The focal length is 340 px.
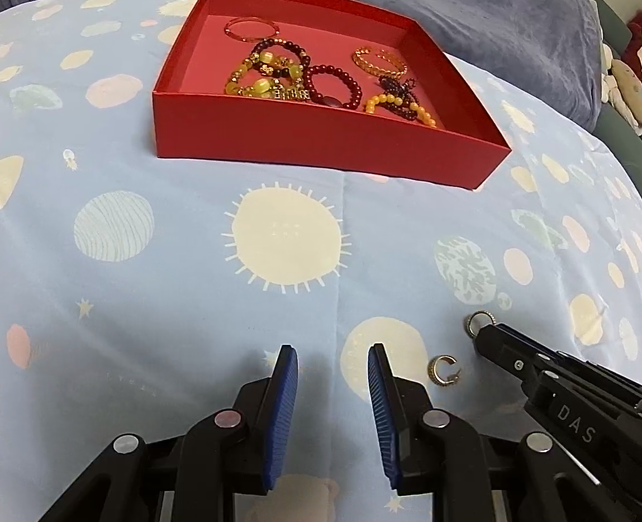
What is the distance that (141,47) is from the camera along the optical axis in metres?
0.241

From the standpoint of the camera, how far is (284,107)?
0.169 m

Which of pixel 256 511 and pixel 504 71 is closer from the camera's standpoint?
pixel 256 511

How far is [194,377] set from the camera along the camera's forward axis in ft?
0.448

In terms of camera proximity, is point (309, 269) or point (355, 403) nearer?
point (355, 403)

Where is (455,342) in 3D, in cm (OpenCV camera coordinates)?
(7.7, 4.7, 18.3)

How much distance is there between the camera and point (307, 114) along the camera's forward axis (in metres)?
0.176

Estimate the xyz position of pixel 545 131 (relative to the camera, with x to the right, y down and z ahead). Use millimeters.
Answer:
(329, -194, 404)

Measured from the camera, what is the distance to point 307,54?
11.58 inches

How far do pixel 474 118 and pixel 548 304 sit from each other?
0.540 feet

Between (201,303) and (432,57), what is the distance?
326 mm

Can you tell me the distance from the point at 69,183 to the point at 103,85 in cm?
10.6

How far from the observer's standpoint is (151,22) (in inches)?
10.60

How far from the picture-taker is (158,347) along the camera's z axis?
5.42 inches

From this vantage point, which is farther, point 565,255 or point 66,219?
point 565,255

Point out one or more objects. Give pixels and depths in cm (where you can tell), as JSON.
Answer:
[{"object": "shallow red box", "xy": [320, 136], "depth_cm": 19.3}, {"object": "gold cuff bracelet", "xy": [380, 60]}, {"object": "pale blue sheet", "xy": [107, 292], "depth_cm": 14.1}, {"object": "thin gold bangle", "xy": [250, 27]}, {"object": "open C-shaped ear cuff", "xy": [442, 368], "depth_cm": 17.2}]

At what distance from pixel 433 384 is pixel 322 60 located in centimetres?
29.8

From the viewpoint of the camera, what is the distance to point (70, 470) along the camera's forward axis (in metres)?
0.096
